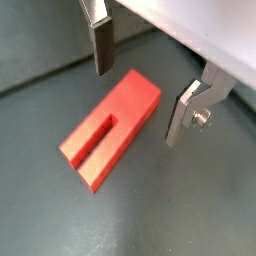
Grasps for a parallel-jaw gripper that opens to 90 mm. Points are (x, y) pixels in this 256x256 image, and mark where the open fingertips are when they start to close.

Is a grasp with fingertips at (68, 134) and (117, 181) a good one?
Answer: Yes

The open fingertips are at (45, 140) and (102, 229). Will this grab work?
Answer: No

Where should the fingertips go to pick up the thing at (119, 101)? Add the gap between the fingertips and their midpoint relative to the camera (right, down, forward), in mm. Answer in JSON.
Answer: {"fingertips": [[94, 105], [140, 150]], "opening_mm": 62, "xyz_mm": [-9, -2, 158]}

